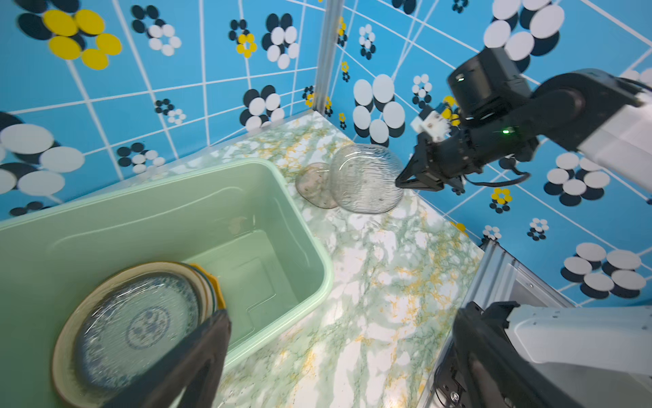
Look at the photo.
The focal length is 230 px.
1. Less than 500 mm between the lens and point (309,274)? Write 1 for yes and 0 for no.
1
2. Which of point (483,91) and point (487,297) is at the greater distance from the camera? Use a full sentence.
Seen from the camera, of point (483,91) and point (487,297) the further one is point (487,297).
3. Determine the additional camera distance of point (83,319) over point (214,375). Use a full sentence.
The difference in camera distance, point (83,319) minus point (214,375), is 244 mm.
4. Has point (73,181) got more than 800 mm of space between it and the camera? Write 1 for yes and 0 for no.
0
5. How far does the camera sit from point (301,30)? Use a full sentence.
Point (301,30) has a depth from the camera of 693 mm.
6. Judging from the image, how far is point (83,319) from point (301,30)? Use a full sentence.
The estimated distance from point (301,30) to point (83,319) is 773 mm.
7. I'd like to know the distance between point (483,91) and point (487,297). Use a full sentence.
The segment joining point (483,91) and point (487,297) has a length of 491 mm.
